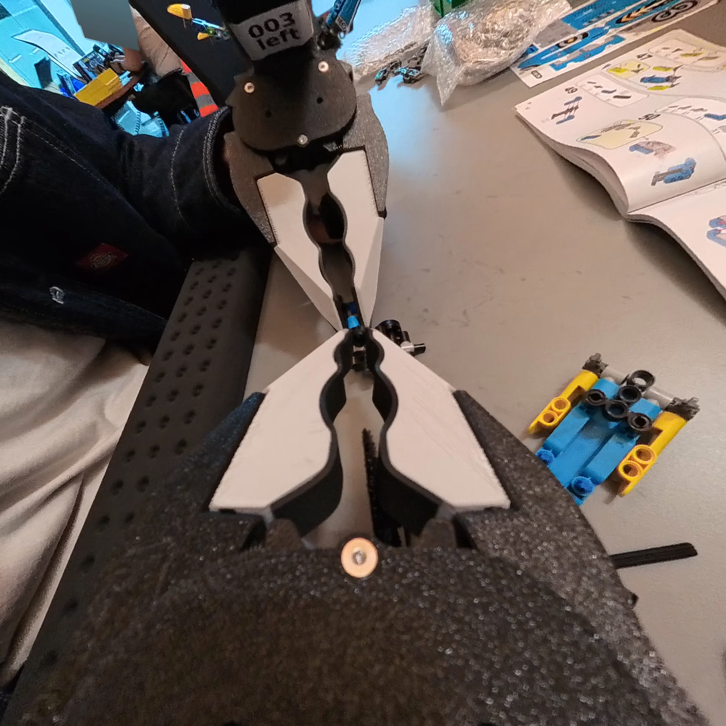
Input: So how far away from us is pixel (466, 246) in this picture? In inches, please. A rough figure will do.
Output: Its depth is about 9 inches.
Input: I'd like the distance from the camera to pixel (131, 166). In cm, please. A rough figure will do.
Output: Its depth is about 30 centimeters.
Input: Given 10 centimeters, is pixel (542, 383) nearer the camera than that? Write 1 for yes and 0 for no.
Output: 0
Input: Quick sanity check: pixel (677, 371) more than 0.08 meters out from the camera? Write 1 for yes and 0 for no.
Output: 1
